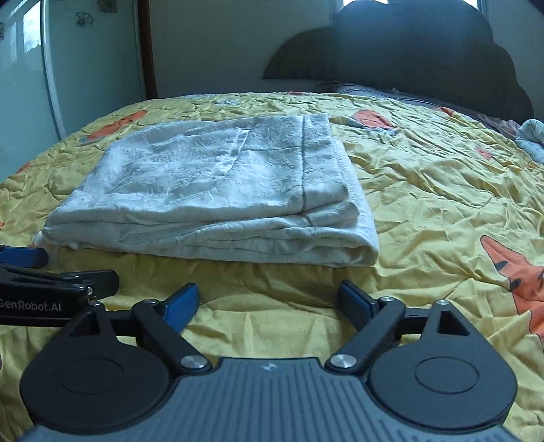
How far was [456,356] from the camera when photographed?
0.048 meters

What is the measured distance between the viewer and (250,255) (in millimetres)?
172

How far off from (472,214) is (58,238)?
0.411m

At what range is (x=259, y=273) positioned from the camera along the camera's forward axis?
0.167 meters

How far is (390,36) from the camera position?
3.384 feet

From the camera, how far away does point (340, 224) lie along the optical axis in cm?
16.9

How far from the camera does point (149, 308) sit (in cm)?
8.7

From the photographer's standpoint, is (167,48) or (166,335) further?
(167,48)

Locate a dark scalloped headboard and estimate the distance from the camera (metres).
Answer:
[425, 61], 1.069 metres

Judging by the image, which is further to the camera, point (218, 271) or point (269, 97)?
point (269, 97)

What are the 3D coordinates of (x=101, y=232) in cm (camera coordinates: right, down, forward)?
(-13.1, 0.4, 17.0)

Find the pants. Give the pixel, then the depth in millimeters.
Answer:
(211, 190), 194 millimeters

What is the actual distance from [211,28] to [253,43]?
0.289 meters

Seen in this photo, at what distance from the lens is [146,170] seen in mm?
230

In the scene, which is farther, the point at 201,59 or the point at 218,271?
the point at 201,59

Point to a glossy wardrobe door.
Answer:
[68, 68]

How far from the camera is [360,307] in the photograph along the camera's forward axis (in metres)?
0.108

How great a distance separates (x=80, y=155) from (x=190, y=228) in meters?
0.386

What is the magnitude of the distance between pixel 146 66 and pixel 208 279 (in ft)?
5.707

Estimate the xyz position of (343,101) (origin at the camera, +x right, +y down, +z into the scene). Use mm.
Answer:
(207, -348, 625)
